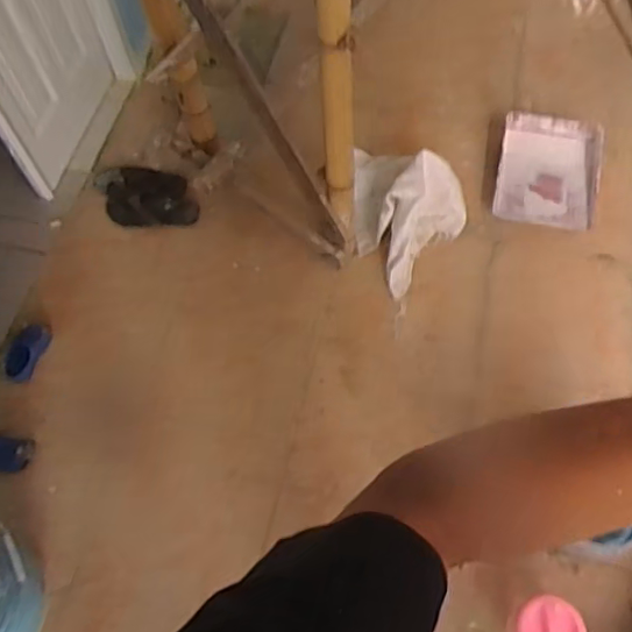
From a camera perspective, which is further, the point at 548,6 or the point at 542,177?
the point at 548,6

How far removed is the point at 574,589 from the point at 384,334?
73.0 cm

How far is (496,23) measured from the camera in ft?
7.44

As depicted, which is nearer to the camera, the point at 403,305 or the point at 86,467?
the point at 86,467

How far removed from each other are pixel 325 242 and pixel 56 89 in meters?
0.92

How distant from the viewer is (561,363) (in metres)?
1.72

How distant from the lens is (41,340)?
1.71 m

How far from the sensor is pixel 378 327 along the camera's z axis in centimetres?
175.5

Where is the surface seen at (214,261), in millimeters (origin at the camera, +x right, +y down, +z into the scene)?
(-284, -154, 1859)

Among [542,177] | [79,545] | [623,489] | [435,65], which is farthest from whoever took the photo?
[435,65]

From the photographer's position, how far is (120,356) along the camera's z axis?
1.72 metres

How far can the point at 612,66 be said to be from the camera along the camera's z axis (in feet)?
7.13

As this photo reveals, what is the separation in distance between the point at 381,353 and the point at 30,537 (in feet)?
3.10

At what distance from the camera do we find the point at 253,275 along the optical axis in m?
1.84

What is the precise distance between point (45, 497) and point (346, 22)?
4.037ft

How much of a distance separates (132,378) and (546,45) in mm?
1728

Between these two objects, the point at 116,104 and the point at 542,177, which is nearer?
the point at 542,177

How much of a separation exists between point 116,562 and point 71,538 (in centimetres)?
13.5

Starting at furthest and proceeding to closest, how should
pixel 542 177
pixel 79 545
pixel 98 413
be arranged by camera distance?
pixel 542 177 → pixel 98 413 → pixel 79 545

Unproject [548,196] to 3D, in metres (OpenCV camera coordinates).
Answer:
(0.673, -0.347, 1.917)

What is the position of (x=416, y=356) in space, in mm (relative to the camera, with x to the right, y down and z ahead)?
(263, 107, 1745)

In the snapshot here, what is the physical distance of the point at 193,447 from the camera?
1619mm

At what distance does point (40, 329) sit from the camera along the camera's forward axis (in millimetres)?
1721
